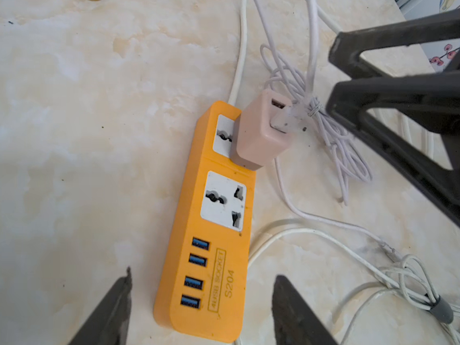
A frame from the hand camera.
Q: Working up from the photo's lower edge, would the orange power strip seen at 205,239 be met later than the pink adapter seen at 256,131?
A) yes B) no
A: B)
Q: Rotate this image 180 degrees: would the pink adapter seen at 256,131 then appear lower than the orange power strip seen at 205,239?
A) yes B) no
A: A)
